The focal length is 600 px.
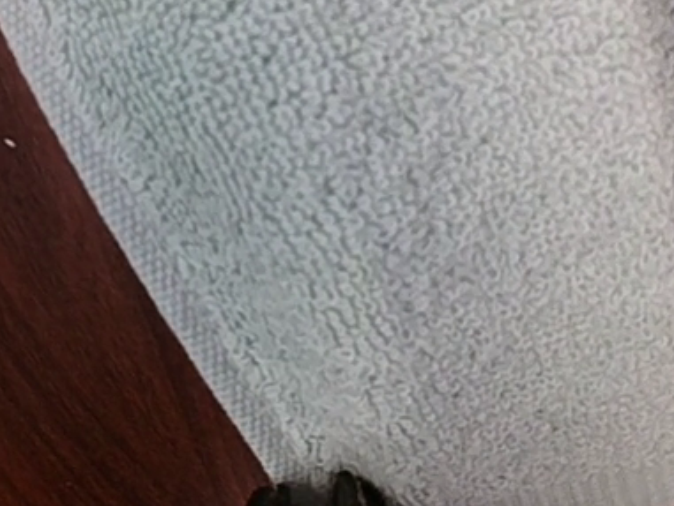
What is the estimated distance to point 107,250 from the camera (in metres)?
0.08

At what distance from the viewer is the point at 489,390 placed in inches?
3.08

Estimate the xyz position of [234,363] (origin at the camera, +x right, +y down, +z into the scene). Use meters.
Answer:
(-0.015, 0.016, 0.086)

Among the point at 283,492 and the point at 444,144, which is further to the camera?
the point at 283,492

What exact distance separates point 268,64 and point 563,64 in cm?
3.2

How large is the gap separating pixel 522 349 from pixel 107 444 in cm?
7.9

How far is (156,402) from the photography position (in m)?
0.10

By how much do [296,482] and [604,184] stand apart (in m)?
0.07

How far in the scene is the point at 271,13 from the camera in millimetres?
61

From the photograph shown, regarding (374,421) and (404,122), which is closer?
(404,122)

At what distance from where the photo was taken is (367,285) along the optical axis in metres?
0.07

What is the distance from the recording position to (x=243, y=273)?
0.08m

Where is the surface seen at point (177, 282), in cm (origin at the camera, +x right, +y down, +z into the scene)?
(-2.2, 0.4, 8.2)

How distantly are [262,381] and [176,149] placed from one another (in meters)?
0.04

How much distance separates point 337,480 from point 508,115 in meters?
0.06

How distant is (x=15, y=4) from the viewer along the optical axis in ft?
0.22

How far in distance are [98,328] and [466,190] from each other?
62 millimetres

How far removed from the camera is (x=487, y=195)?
0.07 metres

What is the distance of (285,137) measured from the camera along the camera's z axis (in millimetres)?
68

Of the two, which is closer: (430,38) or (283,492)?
(430,38)

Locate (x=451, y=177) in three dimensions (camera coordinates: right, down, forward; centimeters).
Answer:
(1.3, -0.8, 6.6)
